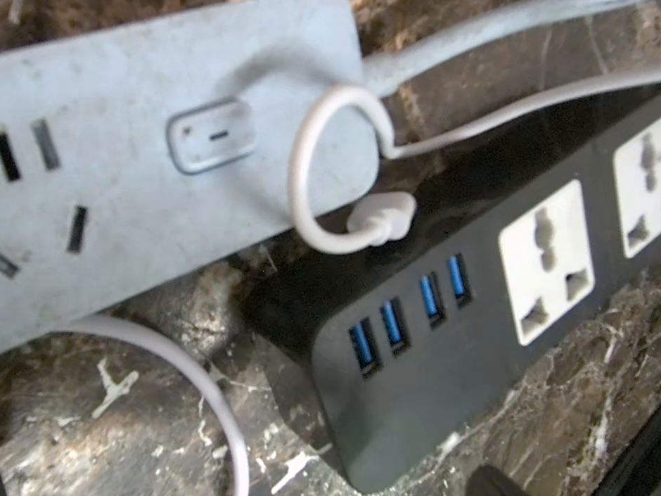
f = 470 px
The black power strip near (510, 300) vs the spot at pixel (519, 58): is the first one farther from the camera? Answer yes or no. No
